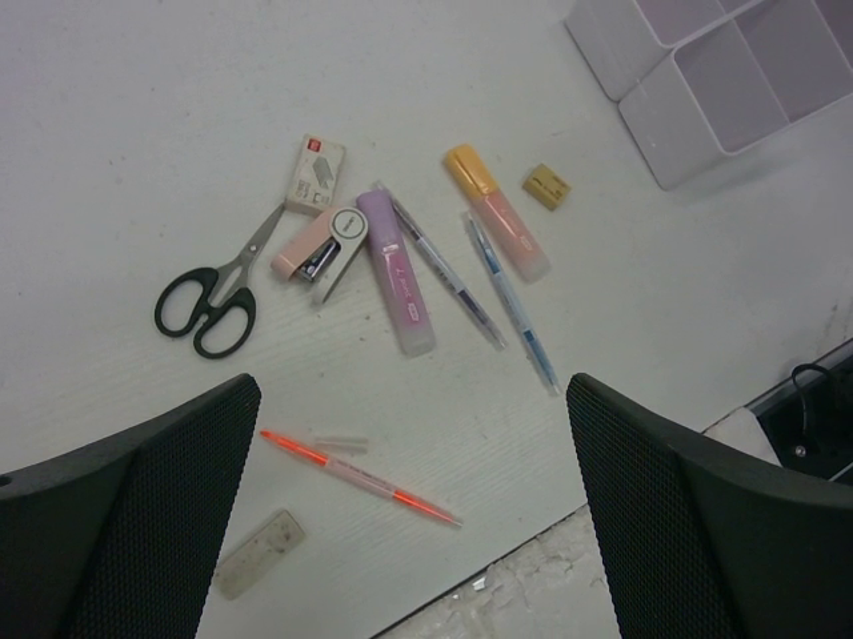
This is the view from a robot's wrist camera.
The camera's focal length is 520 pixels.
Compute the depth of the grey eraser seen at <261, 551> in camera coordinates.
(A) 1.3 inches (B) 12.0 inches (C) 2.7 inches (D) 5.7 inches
(B) 12.0 inches
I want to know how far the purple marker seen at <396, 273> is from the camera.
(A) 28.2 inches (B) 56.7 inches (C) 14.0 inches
(C) 14.0 inches
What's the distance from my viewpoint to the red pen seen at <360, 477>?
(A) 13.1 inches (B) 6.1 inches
(A) 13.1 inches
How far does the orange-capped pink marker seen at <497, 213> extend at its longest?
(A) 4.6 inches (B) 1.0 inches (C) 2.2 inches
(A) 4.6 inches
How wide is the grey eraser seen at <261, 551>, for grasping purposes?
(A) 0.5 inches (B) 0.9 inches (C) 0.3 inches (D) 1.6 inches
(B) 0.9 inches
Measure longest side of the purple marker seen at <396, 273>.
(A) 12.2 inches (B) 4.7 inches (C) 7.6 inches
(B) 4.7 inches
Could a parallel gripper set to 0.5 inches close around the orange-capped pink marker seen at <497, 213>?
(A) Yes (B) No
(B) No
